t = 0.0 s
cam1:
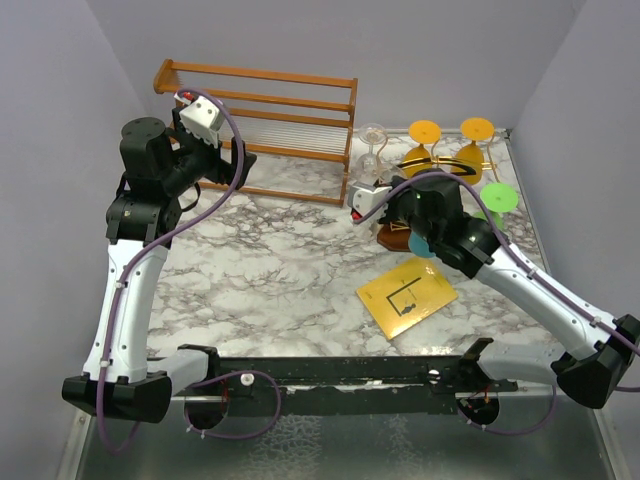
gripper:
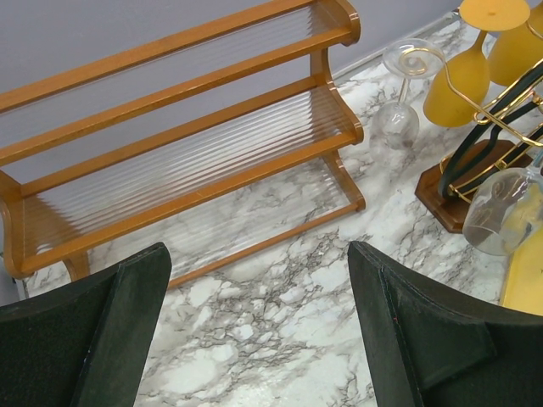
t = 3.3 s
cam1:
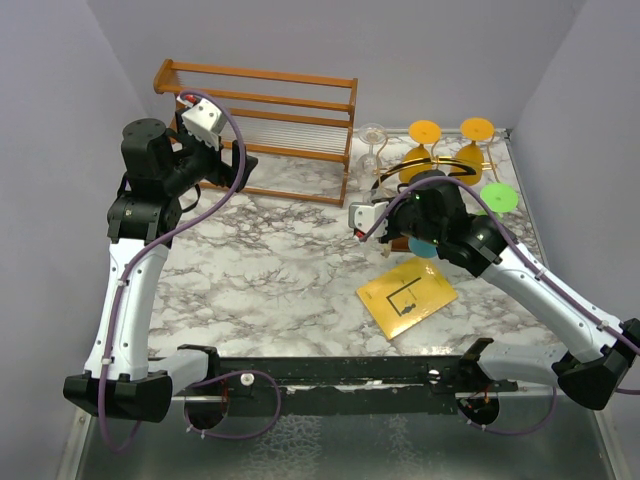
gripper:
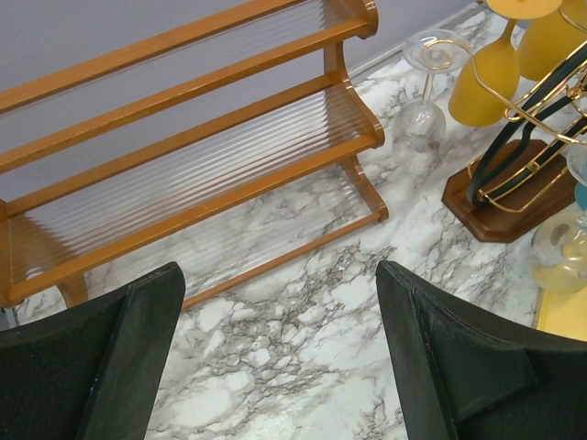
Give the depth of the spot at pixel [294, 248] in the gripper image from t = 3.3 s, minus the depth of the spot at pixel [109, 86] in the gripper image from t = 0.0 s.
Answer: 18.4 centimetres
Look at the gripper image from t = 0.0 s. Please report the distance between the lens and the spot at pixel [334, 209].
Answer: approximately 59.0 centimetres
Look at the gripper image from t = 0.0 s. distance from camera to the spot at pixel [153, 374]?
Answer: approximately 48.8 centimetres
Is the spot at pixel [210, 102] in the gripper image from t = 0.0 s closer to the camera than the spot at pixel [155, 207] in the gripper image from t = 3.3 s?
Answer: no
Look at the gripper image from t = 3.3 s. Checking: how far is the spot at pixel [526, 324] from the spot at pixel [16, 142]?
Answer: approximately 64.9 centimetres
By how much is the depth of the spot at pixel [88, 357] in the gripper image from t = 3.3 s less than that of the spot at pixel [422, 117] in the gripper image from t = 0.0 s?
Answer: 59.2 centimetres
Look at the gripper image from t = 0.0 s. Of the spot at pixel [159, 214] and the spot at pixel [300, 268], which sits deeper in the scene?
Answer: the spot at pixel [300, 268]
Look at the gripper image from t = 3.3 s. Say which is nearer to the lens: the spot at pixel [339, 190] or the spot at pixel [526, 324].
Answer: the spot at pixel [526, 324]
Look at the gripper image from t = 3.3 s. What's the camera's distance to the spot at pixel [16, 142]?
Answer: approximately 36.6 centimetres
